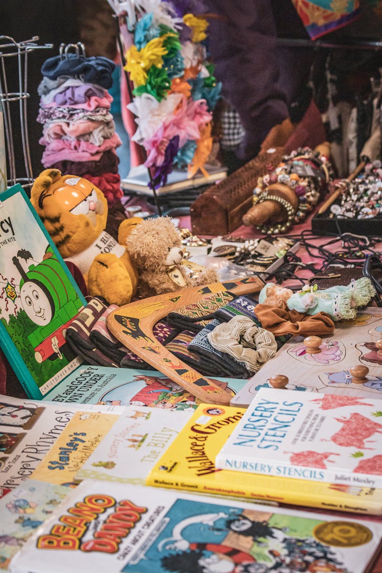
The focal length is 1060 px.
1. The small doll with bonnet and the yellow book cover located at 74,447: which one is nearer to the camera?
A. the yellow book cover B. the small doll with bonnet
A.
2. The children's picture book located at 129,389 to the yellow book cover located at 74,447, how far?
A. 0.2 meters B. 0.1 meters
A.
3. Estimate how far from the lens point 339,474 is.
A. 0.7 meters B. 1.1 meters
B.
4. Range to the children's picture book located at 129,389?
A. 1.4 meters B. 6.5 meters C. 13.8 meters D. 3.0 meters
A.
